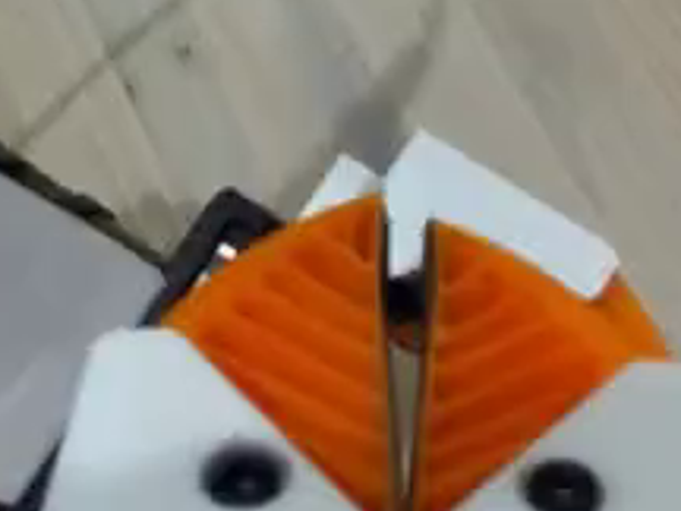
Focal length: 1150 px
Comparing the surface at (42, 276) with the surface at (465, 137), the nearer to the camera is the surface at (42, 276).
The estimated depth of the surface at (669, 156) from the camera is 417 mm.
Seen from the camera, the surface at (165, 184) lies at a depth of 463 mm.
Relative to the camera, the surface at (594, 102) sits at a depth of 426 mm.
The surface at (465, 137) and the surface at (669, 156) are 76 mm apart.
As the crow flies, the surface at (594, 102) to the surface at (165, 184) is 171 mm.
